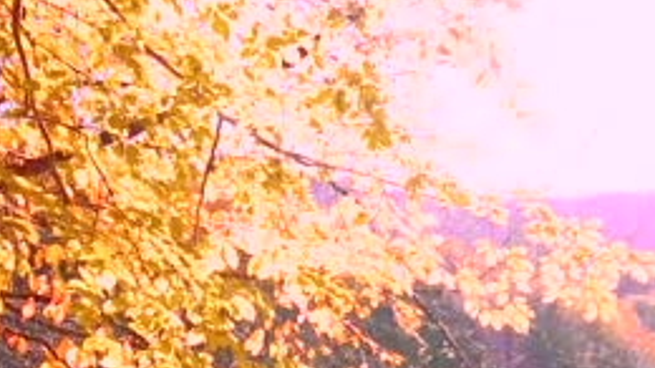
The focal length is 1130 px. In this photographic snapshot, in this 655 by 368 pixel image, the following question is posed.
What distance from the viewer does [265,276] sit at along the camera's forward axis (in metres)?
5.29

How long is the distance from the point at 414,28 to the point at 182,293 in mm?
1434

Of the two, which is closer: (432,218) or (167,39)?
(167,39)

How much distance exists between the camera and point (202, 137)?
14.1 ft

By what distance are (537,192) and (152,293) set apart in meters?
2.06

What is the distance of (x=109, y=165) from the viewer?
495cm

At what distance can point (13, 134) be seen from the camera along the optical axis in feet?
17.8

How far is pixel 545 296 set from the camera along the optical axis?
5607 millimetres

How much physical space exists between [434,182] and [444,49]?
2.78ft

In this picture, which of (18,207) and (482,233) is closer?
(18,207)

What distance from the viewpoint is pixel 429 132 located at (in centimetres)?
542

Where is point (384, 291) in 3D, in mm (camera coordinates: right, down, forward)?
(302, 569, 5988)

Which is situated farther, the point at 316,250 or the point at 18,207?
the point at 316,250

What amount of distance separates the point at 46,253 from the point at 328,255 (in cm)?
176

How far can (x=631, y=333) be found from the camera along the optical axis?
70.8 m

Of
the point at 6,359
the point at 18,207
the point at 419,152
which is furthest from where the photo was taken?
the point at 6,359

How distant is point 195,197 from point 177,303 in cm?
86

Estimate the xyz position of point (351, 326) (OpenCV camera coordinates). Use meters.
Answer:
(0.13, 0.74, 5.89)

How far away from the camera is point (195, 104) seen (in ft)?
13.8

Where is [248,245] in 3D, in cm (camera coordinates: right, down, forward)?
(-37, 29, 529)

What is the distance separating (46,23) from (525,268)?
8.47ft

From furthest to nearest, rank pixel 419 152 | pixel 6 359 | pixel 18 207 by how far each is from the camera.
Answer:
pixel 6 359
pixel 419 152
pixel 18 207

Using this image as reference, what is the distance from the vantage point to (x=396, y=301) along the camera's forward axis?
5.76 meters
